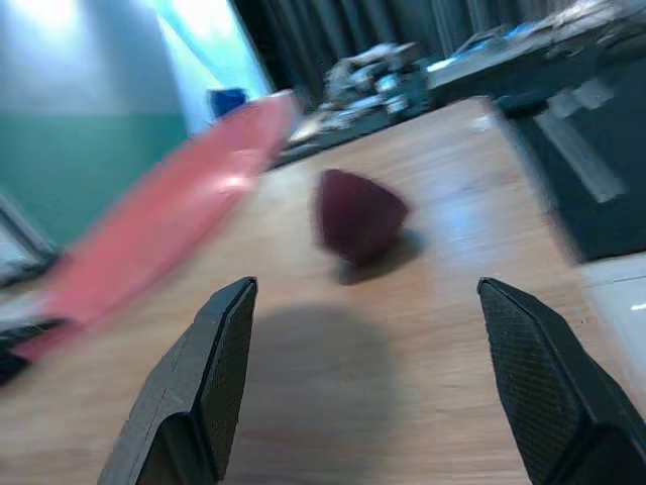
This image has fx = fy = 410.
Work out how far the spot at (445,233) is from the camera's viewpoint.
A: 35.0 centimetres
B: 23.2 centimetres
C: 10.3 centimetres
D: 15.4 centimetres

A

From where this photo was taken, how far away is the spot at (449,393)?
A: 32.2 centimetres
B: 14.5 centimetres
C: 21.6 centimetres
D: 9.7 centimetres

C

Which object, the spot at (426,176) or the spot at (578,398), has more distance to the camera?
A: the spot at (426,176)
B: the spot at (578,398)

A

